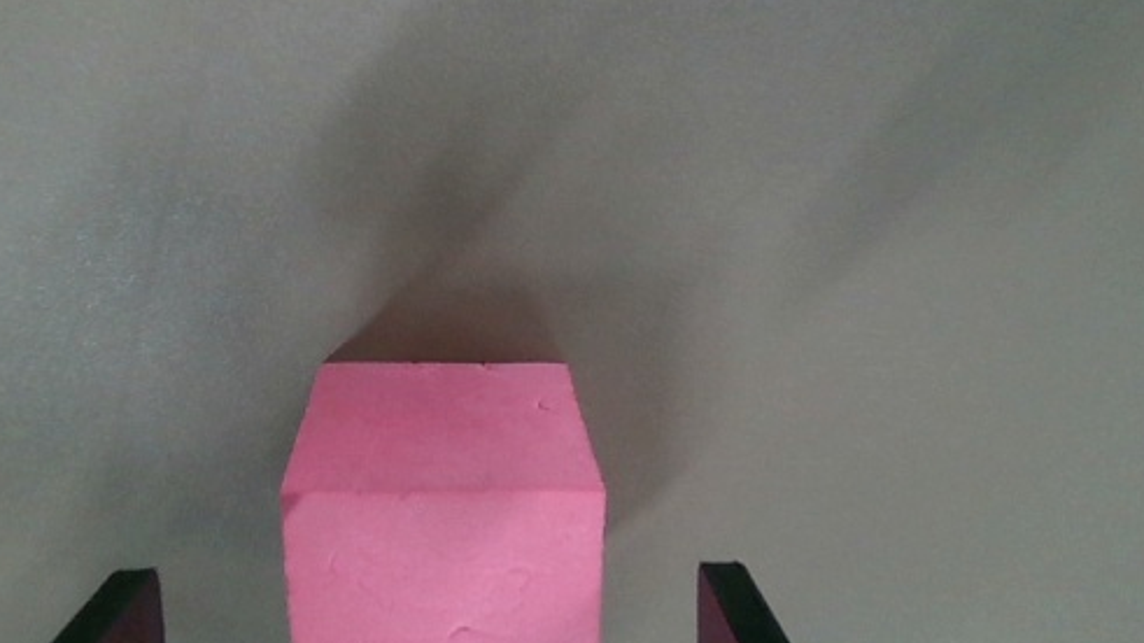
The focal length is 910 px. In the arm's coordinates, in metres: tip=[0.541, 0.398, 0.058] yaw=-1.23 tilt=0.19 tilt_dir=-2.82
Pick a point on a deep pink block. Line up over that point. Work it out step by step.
Deep pink block: pixel (446, 555)
Where the gripper would land: (431, 581)
Offset right in the image ≈ 0.004 m
Offset up in the image ≈ 0.010 m
Image right, in the arm's axes = (cos(yaw), sin(yaw)) = (cos(-1.23), sin(-1.23)) = (0.334, -0.942)
Image up, in the arm's axes = (-sin(yaw), cos(yaw)) = (0.942, 0.334)
Move = offset right · image right + offset up · image up = 0.004 · (0.334, -0.942) + 0.010 · (0.942, 0.334) = (0.011, 0.000) m
New position = tip + move = (0.541, 0.398) + (0.011, 0.000) = (0.552, 0.398) m
Distance to move = √(0.011² + 0.000²) = 0.011 m
Already lined up (within 0.02 m)? 0.011 < 0.02, so yes
